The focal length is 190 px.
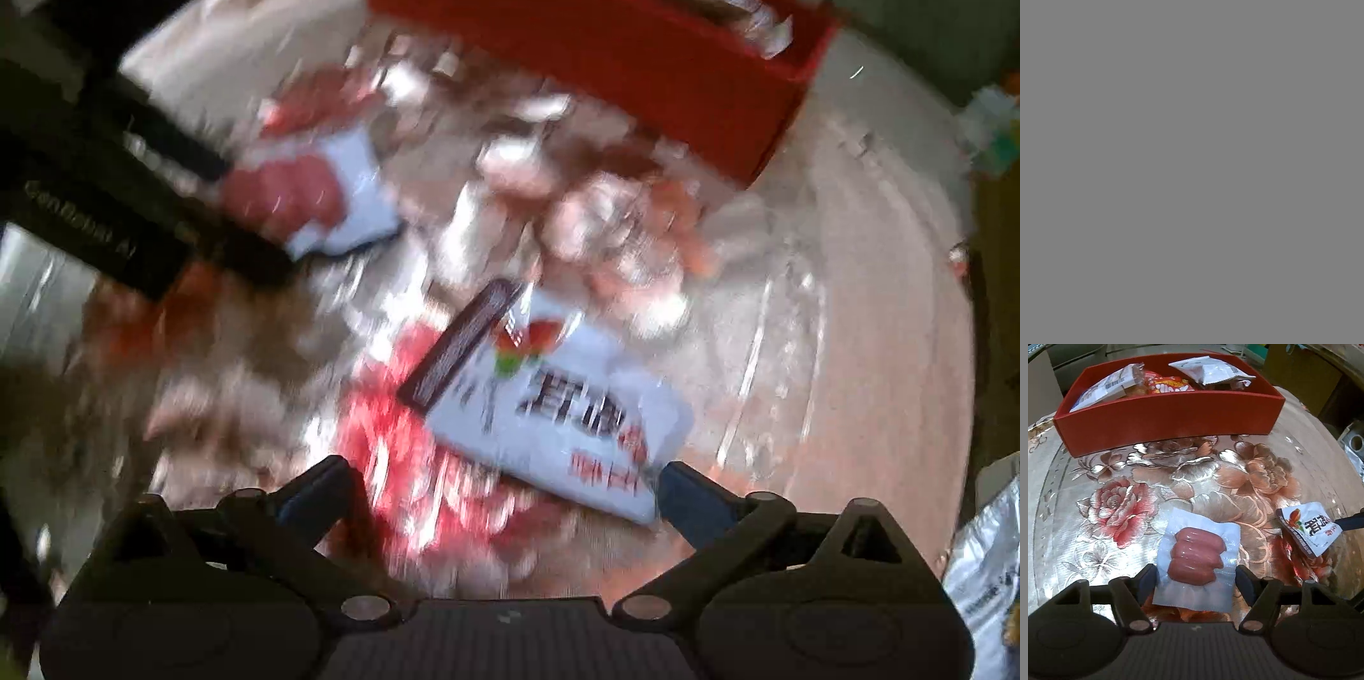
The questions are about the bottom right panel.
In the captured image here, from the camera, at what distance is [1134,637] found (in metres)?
0.051

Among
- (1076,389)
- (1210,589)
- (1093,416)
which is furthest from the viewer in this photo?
(1076,389)

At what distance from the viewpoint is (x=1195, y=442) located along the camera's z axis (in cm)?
23.2

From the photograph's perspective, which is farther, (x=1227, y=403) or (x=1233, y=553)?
(x=1227, y=403)

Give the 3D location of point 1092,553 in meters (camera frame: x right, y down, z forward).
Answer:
(-0.098, 0.038, 0.161)

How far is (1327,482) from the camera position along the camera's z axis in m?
0.232

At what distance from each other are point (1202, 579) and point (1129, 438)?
0.595 ft

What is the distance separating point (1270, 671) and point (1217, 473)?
0.197 metres

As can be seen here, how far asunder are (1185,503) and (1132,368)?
19.9 cm

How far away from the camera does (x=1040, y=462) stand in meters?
0.204

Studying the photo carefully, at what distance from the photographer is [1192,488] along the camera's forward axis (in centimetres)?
20.1

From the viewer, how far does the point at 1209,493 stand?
7.91 inches

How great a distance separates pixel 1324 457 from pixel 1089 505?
13.51 inches

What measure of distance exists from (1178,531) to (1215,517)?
0.157 feet

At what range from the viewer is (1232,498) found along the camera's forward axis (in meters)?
0.201

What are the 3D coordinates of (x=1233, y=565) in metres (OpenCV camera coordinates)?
(0.031, 0.043, 0.150)

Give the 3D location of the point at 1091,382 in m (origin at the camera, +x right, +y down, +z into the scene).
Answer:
(-0.185, -0.235, 0.249)

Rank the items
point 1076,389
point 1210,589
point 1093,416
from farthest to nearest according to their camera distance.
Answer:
point 1076,389 → point 1093,416 → point 1210,589

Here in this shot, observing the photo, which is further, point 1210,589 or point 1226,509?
point 1226,509

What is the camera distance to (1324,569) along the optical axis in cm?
17.7

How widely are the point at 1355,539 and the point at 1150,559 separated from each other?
0.264 metres

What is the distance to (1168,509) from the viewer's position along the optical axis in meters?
0.188

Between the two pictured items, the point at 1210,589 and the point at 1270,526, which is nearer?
the point at 1210,589
